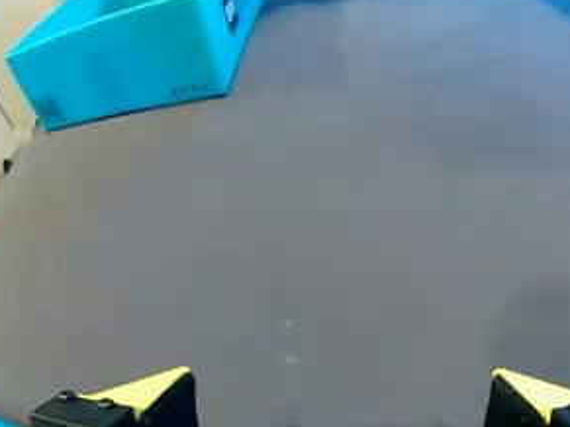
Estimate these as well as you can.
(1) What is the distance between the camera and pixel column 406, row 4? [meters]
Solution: It's 0.589 m away.
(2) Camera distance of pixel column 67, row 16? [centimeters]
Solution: Roughly 56.8 cm from the viewpoint.
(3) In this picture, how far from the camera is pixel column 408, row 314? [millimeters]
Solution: Maybe 271 mm.
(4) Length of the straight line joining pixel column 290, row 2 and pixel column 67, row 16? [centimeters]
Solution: It comes to 38.8 cm.
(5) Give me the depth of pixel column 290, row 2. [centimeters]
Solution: 66.0 cm.
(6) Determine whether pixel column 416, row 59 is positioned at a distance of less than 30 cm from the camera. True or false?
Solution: false
